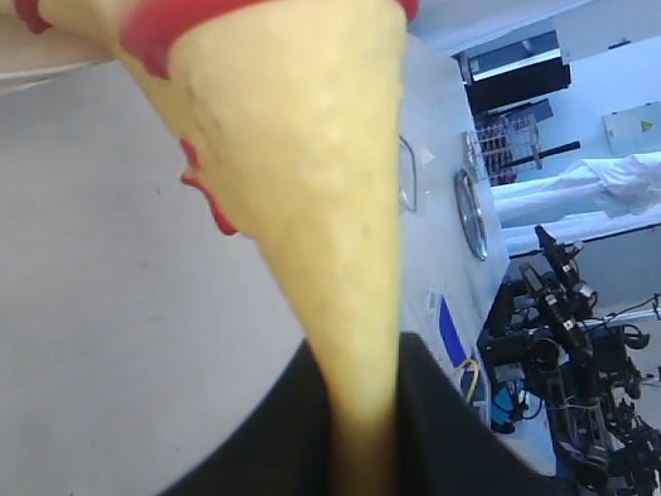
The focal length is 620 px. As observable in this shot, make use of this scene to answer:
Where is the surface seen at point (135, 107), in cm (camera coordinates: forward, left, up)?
(52.5, 16.3, 11.8)

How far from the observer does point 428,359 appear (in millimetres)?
105

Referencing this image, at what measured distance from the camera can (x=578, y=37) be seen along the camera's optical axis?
4.336 meters

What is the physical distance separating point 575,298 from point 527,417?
31.1 centimetres

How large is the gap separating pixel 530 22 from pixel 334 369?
92.86 inches

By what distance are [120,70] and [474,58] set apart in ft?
16.957

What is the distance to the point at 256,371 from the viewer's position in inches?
23.07

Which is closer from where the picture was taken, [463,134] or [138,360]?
[138,360]

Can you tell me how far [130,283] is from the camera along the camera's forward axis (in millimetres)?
470

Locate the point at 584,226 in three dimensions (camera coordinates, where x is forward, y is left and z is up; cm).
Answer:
(377.4, -156.4, 13.2)

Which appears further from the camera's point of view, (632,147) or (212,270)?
(632,147)

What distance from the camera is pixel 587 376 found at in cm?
137.7

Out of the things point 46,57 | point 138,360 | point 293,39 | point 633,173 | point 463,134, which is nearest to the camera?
point 293,39

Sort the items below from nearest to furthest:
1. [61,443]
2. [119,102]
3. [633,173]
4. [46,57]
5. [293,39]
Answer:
[293,39] < [46,57] < [61,443] < [119,102] < [633,173]

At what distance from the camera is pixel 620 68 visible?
17.002 feet

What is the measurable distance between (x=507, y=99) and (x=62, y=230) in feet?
17.557

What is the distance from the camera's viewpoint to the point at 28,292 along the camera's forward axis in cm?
39.0

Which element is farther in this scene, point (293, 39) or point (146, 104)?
point (146, 104)

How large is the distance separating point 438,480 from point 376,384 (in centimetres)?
2.5

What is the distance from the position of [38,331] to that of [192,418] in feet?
0.488

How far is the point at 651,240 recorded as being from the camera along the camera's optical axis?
16.582 ft

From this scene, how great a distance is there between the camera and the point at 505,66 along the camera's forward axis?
5158mm

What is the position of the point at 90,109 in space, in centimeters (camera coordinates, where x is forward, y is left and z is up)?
(47.7, 18.2, 10.6)
